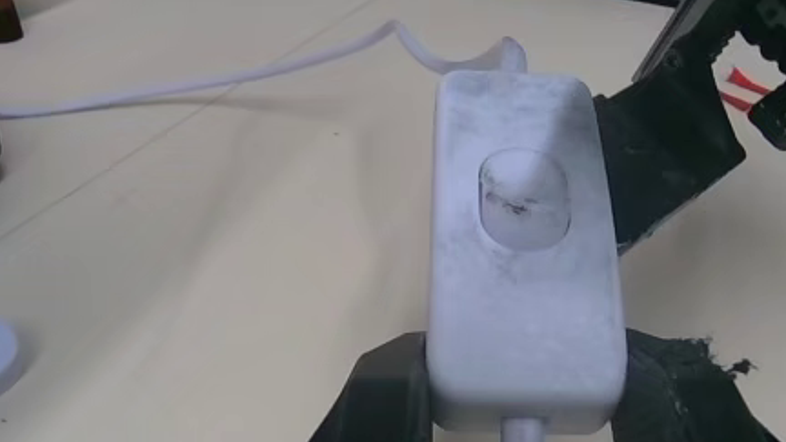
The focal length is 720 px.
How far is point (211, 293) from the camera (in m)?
0.272
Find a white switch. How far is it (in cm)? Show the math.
Location: (523, 239)
Edge pixels: (432, 251), (615, 251)
Apparent size = 615 − 432 = 183 px
Actual size ≈ 2.4 cm
Depth = focal length × actual size / apparent size = 720 × 2.4 / 183 = 9.4 cm
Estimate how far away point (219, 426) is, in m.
0.226
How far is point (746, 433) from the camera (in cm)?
6.9
